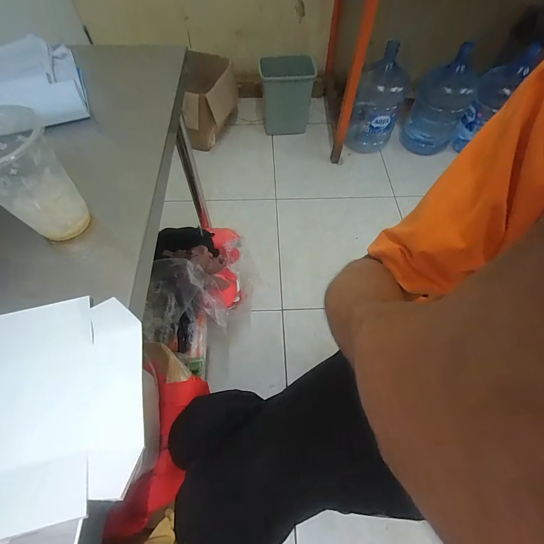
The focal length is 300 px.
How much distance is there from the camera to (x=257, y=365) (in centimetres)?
106.9

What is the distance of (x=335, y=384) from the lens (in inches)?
17.38

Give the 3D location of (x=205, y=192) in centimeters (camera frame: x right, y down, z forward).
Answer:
(-35.1, -42.1, 159.5)

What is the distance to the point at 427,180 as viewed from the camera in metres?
1.782

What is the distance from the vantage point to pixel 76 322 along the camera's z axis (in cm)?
28.4

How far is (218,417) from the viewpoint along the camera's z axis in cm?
42.5

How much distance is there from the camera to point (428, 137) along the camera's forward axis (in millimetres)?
1714

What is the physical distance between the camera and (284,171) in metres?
1.706

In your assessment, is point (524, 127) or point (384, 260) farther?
point (384, 260)

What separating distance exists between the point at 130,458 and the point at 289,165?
1.686 meters

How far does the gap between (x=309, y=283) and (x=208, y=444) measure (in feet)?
3.135

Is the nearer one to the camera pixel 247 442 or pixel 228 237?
pixel 247 442

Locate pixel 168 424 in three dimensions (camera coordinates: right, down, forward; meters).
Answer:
(-0.166, 0.245, 0.484)

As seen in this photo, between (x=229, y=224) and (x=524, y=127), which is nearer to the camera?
(x=524, y=127)

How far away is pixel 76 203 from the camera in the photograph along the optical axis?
35.9cm

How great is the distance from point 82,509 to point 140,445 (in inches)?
1.98

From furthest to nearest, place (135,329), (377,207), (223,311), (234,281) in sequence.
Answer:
(377,207) → (234,281) → (223,311) → (135,329)

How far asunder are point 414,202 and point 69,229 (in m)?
1.637

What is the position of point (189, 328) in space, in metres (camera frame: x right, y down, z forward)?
(-0.223, 0.153, 0.820)

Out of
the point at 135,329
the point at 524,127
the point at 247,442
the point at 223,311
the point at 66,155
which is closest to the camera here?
the point at 524,127

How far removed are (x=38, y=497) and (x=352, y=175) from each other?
5.998 feet

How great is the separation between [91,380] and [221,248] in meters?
0.705

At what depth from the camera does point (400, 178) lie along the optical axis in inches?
71.32
